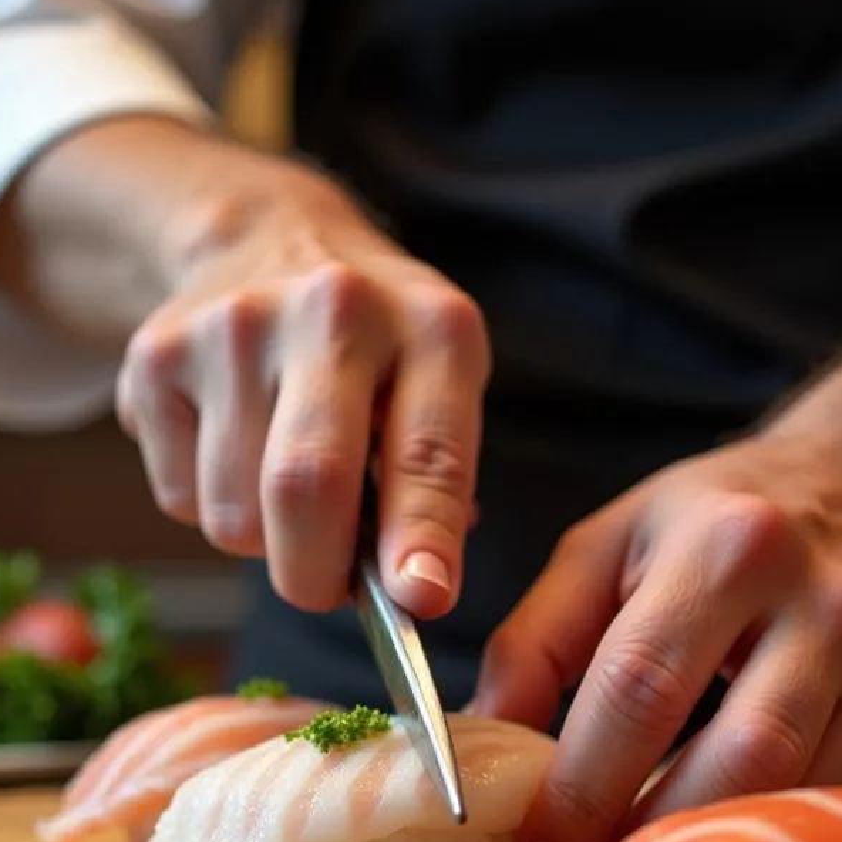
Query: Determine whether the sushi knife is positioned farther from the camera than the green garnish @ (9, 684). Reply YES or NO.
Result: NO.
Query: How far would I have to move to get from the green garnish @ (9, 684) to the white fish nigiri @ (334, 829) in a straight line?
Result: 284 mm.
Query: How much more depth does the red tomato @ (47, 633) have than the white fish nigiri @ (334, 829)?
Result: 334 mm.
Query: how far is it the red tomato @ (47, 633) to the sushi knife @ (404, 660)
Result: 342 mm.
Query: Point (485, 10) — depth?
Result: 608 mm.
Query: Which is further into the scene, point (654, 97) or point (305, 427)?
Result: Point (654, 97).
